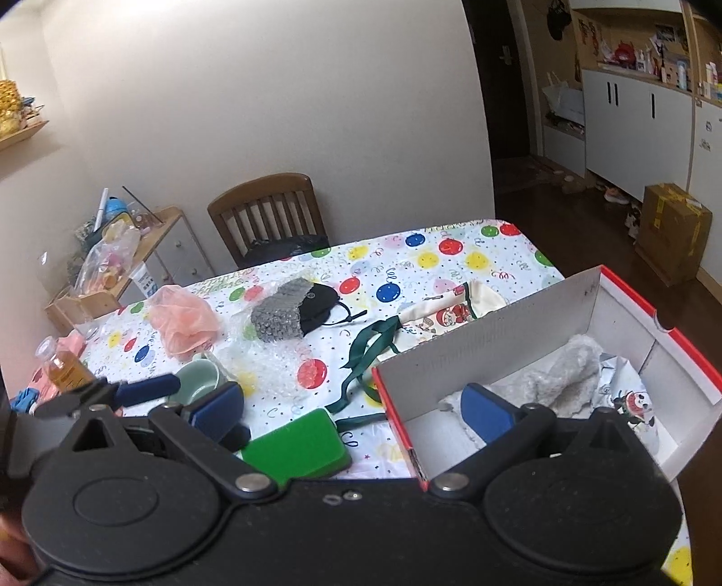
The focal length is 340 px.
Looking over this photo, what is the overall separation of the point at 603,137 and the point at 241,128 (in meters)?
2.158

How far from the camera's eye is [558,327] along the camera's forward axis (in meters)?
0.319

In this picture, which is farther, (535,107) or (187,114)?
(535,107)

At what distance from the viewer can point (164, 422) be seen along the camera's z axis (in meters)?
0.079

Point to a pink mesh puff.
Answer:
[185, 320]

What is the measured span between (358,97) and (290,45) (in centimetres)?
30.8

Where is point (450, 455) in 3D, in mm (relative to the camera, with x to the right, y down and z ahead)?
(92, 143, 293)

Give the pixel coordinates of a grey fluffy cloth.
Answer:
(564, 379)

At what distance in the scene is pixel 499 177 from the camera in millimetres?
2307

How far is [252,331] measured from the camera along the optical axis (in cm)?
52.0

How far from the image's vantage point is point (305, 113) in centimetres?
102.6

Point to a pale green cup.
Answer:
(203,388)

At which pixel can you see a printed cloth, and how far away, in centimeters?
(632, 401), 23.1 centimeters

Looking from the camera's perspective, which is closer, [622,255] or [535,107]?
[622,255]

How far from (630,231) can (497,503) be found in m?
2.167

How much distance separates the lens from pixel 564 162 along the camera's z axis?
84.21 inches

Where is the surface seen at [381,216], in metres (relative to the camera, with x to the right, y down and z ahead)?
(0.107, -0.361, 1.298)

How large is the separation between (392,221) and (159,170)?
96.4cm

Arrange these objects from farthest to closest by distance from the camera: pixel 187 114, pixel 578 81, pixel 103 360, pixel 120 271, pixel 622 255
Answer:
pixel 578 81, pixel 622 255, pixel 187 114, pixel 120 271, pixel 103 360

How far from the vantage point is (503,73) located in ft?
6.837

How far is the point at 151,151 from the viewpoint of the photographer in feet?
3.359
